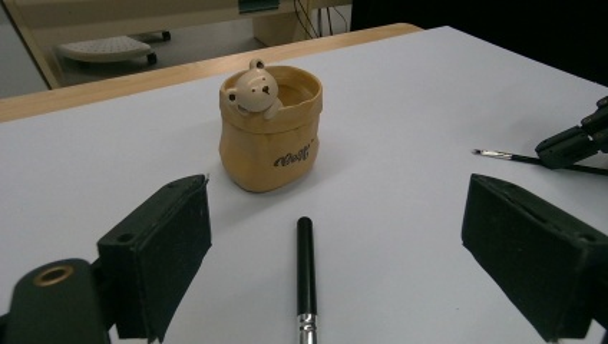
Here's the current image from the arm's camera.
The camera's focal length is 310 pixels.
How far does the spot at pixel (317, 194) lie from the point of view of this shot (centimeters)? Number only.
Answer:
26.3
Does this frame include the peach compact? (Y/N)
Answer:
N
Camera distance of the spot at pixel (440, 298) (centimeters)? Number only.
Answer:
20.2
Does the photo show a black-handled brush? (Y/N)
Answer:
Y
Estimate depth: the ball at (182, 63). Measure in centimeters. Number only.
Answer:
not visible
